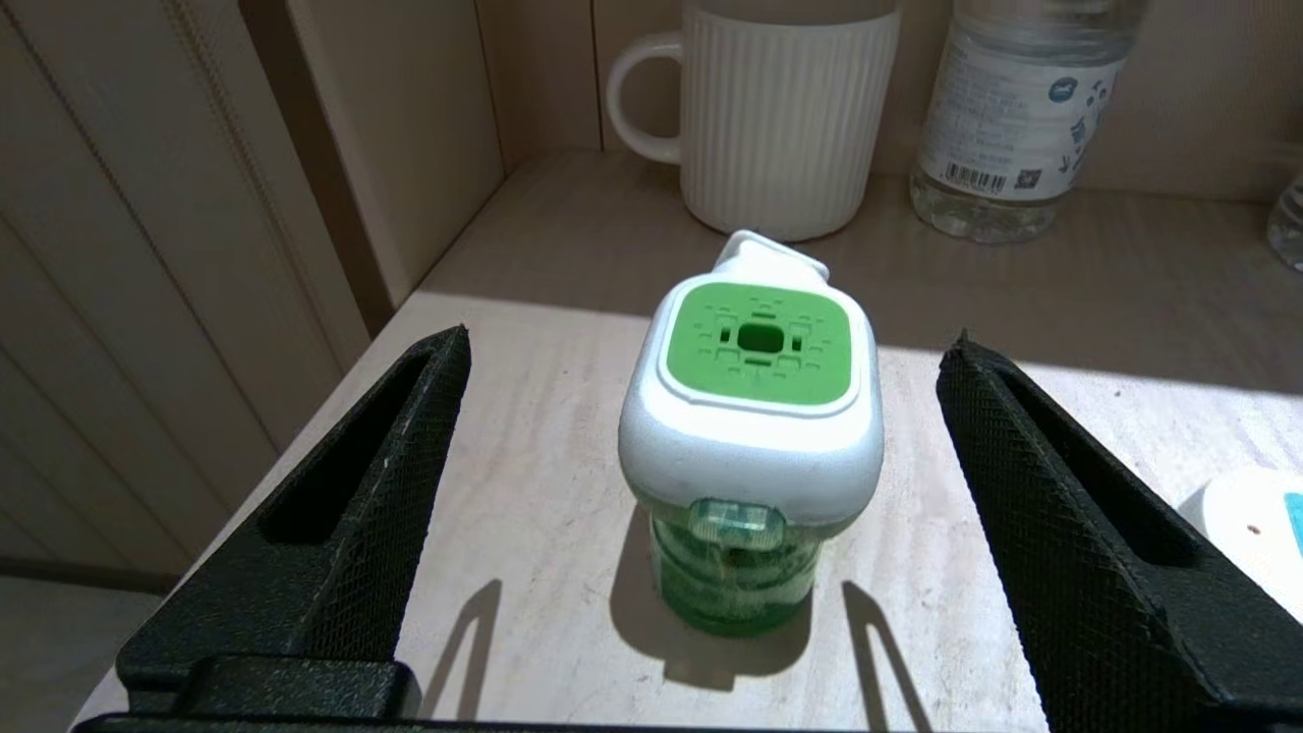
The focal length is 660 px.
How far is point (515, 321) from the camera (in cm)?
26.4
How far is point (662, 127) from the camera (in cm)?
32.5
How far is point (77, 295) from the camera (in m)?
0.57
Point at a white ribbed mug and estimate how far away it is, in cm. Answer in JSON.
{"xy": [785, 59], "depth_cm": 24.6}
